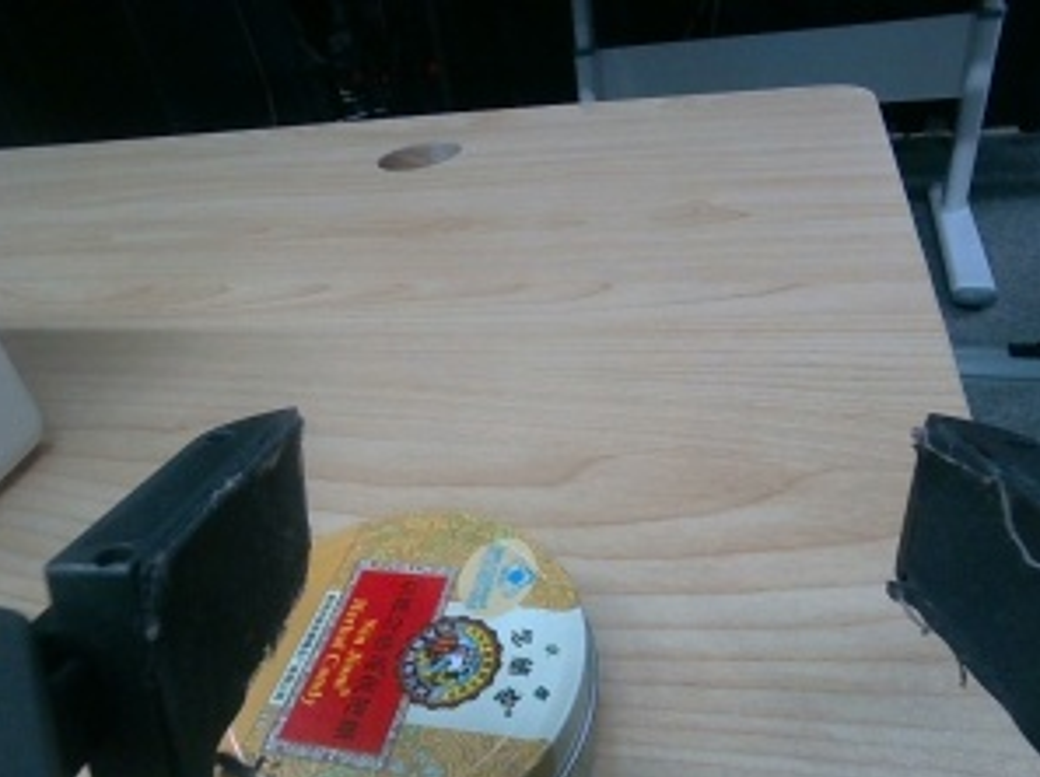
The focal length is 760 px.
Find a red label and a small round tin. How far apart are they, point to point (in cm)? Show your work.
Red label: at (344, 712), depth ≈ 12.5 cm
Small round tin: at (411, 726), depth ≈ 12.1 cm
Difference in the image plane ≈ 1.2 cm
Depth difference = 12.5 - 12.1 = 0.4 cm
Distance = √(difference in the image plane² + depth difference²) = √(1.2² + 0.4²) = 1.3 cm
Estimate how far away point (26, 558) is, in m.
0.204
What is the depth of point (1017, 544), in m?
0.075
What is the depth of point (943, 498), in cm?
8.5
